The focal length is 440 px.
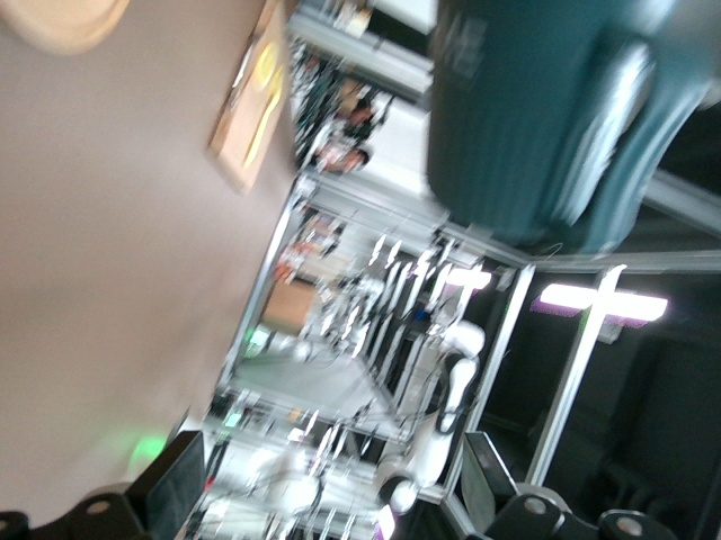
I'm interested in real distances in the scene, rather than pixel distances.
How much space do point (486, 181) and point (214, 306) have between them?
3.384 feet

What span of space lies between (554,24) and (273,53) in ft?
1.929

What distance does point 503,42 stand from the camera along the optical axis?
0.169 m

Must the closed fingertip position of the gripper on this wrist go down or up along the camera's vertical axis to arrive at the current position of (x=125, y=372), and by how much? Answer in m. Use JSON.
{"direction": "down", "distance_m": 0.073}

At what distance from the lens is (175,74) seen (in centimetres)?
40.8

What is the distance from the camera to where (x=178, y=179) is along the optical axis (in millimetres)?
520

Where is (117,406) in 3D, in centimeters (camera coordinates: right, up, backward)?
(-35.0, -18.8, -61.5)

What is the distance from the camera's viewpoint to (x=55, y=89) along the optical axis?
26.1cm

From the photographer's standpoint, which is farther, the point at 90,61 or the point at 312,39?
the point at 312,39

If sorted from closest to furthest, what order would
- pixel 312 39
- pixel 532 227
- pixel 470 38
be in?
pixel 470 38 → pixel 532 227 → pixel 312 39

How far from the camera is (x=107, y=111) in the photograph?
32.3 centimetres

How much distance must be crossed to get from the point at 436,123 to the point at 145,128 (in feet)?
0.985

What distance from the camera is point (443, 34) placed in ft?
0.607

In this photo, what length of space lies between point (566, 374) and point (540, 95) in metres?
1.514

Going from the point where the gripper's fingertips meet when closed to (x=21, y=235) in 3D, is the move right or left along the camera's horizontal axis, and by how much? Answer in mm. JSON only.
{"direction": "left", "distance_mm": 211}

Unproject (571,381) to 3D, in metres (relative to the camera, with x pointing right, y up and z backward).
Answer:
(0.707, -0.366, -1.477)

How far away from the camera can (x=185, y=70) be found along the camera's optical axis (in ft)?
1.401

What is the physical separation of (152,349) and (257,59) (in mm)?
466

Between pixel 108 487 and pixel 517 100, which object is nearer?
pixel 517 100

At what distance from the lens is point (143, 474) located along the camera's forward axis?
0.118 m

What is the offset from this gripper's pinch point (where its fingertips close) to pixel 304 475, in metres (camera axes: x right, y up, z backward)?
(-0.154, -0.493, -1.038)

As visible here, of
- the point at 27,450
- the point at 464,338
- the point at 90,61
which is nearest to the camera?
the point at 90,61

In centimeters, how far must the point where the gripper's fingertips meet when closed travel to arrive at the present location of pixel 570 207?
14.8

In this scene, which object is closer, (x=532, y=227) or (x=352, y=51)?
(x=532, y=227)

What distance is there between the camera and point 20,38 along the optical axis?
22.4 cm

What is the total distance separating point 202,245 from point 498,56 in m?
0.681

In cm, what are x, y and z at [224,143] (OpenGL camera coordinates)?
(-19.2, 18.1, -59.9)
